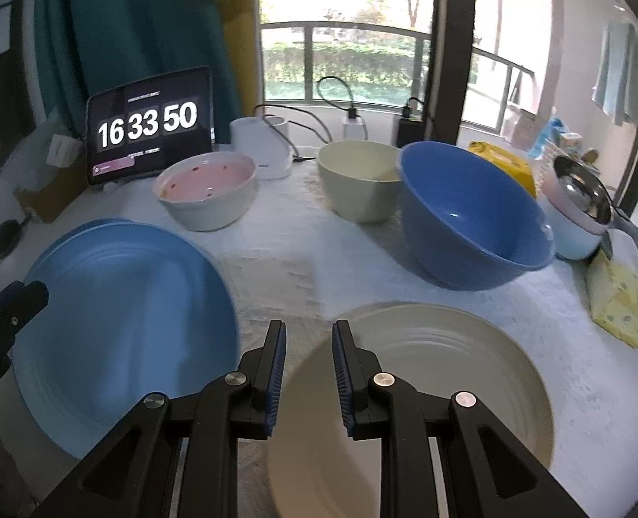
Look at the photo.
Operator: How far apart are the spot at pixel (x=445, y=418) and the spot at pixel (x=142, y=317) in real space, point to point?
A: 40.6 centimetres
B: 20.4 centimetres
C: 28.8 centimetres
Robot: B
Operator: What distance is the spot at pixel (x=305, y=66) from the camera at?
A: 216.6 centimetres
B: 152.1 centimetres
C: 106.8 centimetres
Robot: B
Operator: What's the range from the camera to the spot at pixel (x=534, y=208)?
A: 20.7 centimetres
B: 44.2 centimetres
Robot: A
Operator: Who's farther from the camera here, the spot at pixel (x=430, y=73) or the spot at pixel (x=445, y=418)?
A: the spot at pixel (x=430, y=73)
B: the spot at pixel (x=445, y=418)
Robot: A
